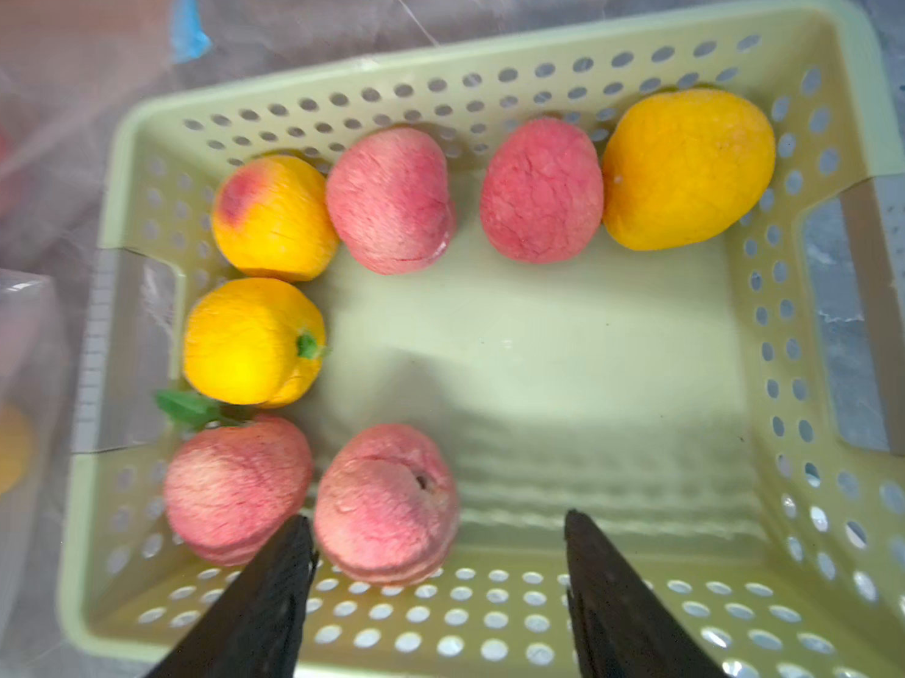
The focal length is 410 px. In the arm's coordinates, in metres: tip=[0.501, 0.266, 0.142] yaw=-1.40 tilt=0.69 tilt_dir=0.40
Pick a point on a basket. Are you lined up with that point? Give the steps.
Basket: at (560, 339)
Spot straight below the gripper: (482, 460)
Offset right in the picture ≈ 0.041 m
Offset up in the picture ≈ 0.058 m
Picture right, in the arm's axes = (cos(yaw), sin(yaw)) = (cos(-1.40), sin(-1.40)) = (0.170, -0.985)
Picture up, in the arm's axes = (-sin(yaw), cos(yaw)) = (0.985, 0.170)
Move = offset right · picture right + offset up · picture up = 0.041 · (0.170, -0.985) + 0.058 · (0.985, 0.170) = (0.064, -0.031) m
New position = tip + move = (0.501, 0.266) + (0.064, -0.031) = (0.565, 0.235) m
Distance to move = √(0.064² + (-0.031)²) = 0.071 m
Lined up (within 0.02 m)? 0.071 ≥ 0.02, so no
